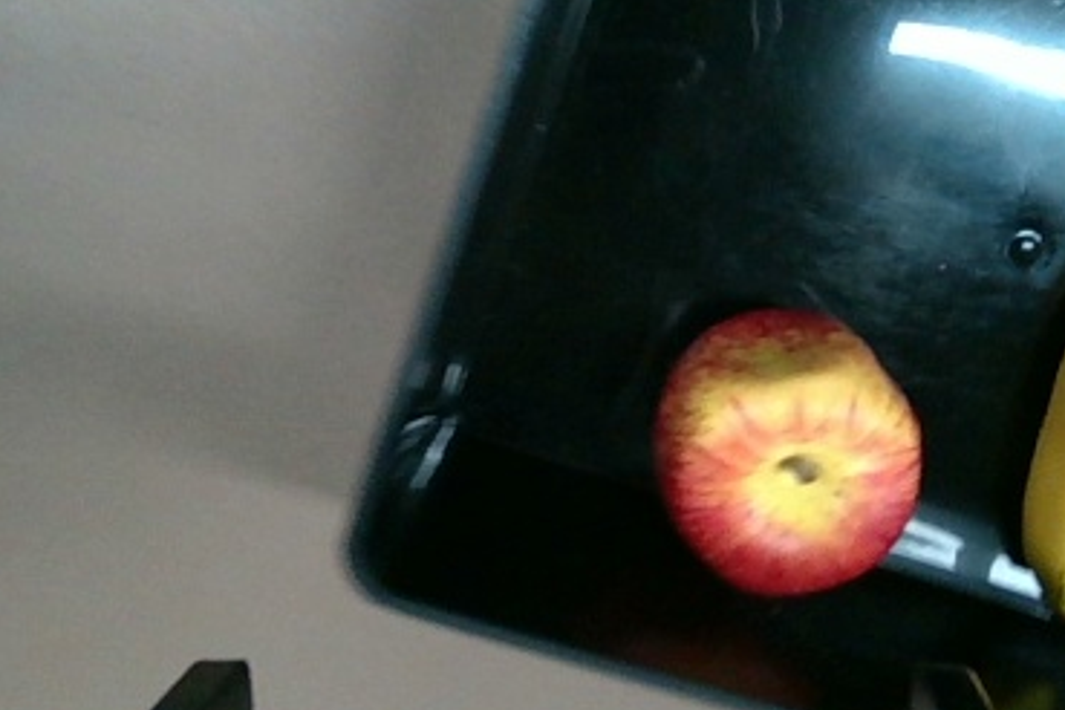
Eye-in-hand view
grip width for the apple @ <789, 434>: 2.5 inches.
